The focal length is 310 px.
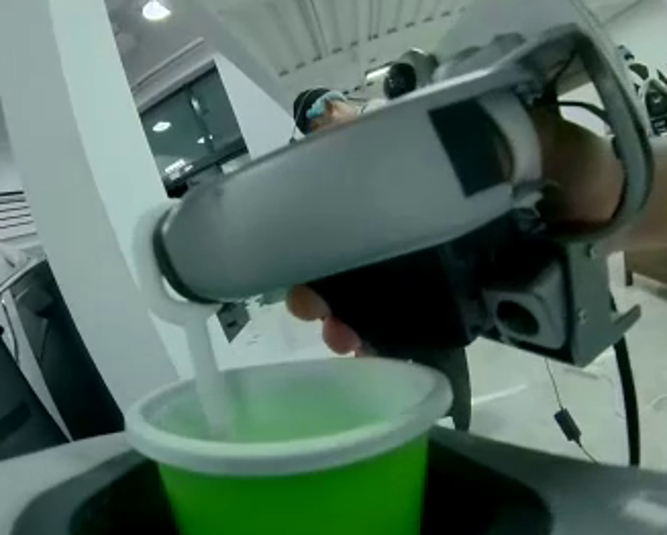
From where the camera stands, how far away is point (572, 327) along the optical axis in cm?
11.6

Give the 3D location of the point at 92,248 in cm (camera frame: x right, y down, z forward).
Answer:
(-45.3, -4.1, 48.0)

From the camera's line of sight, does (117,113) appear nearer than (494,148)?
No

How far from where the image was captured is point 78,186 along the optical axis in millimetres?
452

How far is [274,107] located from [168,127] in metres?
1.924

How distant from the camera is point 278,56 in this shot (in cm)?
286.0

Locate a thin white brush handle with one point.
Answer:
(211,380)

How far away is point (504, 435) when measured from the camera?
141.4 centimetres

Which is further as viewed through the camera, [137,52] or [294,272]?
[137,52]

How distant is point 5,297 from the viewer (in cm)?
69.5

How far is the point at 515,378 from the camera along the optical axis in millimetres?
1750

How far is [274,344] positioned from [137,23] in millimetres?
5176

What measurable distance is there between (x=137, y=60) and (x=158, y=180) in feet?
16.310

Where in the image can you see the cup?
(296, 521)

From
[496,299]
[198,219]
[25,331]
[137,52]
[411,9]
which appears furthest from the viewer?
[137,52]

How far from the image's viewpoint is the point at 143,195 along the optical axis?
56.6 centimetres

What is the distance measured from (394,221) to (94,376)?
0.953m

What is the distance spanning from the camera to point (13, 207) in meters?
2.890

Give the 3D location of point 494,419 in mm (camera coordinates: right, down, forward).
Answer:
(913, 828, 1538)
